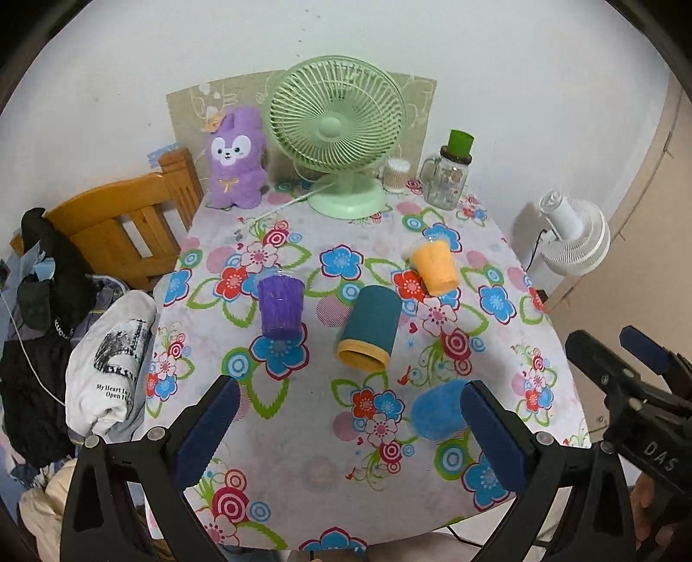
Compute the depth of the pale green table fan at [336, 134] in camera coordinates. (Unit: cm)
33.9 centimeters.
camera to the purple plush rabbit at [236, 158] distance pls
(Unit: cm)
45.1 centimeters.
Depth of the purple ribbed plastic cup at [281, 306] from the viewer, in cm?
33.8 centimeters.
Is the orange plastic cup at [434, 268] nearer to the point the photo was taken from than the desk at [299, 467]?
No.
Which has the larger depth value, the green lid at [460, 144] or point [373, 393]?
The green lid at [460, 144].
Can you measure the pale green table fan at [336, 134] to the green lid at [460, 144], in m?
0.284 meters.
